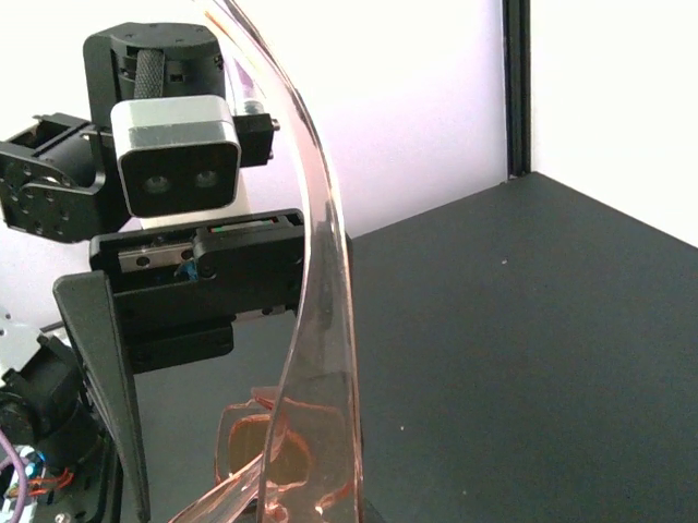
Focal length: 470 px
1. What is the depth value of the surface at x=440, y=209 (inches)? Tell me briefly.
The surface at x=440, y=209 has a depth from the camera of 31.9 inches.
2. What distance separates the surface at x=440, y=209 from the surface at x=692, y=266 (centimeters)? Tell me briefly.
The surface at x=440, y=209 and the surface at x=692, y=266 sit about 34.6 centimeters from each other.
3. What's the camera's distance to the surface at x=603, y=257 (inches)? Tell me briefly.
From the viewpoint of this photo, the surface at x=603, y=257 is 24.6 inches away.
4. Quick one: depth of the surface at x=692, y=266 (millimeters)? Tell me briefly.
The distance from the camera to the surface at x=692, y=266 is 583 millimeters.
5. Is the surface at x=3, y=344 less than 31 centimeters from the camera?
No.
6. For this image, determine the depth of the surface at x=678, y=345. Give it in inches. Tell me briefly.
Relative to the camera, the surface at x=678, y=345 sits at a depth of 19.4 inches.
